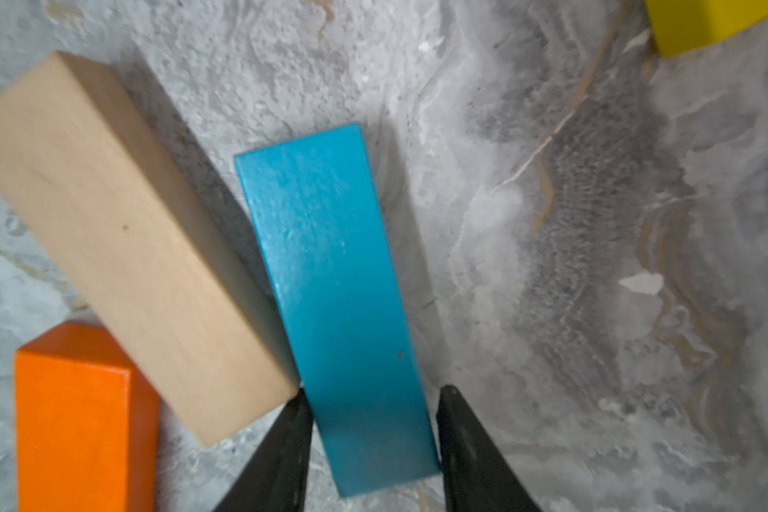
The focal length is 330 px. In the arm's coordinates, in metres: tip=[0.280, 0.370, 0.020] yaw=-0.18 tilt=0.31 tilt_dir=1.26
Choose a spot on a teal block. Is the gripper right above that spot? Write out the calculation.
Teal block: at (334, 306)
Where the gripper would land: (381, 407)
Offset right in the picture ≈ -0.012 m
Offset up in the picture ≈ 0.033 m
Picture right, in the arm's axes = (cos(yaw), sin(yaw)) = (cos(-0.18), sin(-0.18)) = (0.984, -0.179)
Picture up, in the arm's axes = (-sin(yaw), cos(yaw)) = (0.179, 0.984)
Move = offset right · picture right + offset up · picture up = -0.012 · (0.984, -0.179) + 0.033 · (0.179, 0.984) = (-0.006, 0.035) m
Goal = tip + move = (0.280, 0.370) + (-0.006, 0.035) = (0.274, 0.405) m
Distance to move = √((-0.006)² + 0.035²) = 0.036 m
Lined up (within 0.02 m)? 0.036 ≥ 0.02, so no
